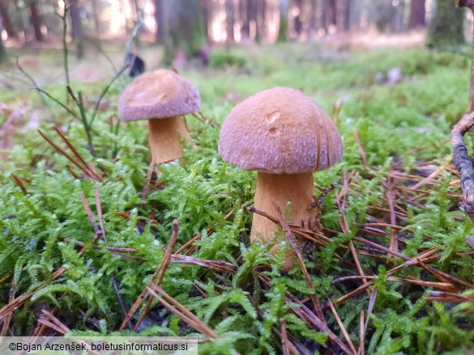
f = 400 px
the mushroom at (280, 154) longest visible dimension	6.7 cm.
measured depth of the mushroom base at (279, 198)	16.9 cm.
gripper opening for the brown pine needle at (301, 265)	0.2 cm.
required jaw opening for the mushroom base at (279, 198)	2.8 cm.
the mushroom at (280, 154) breadth	4.5 cm.
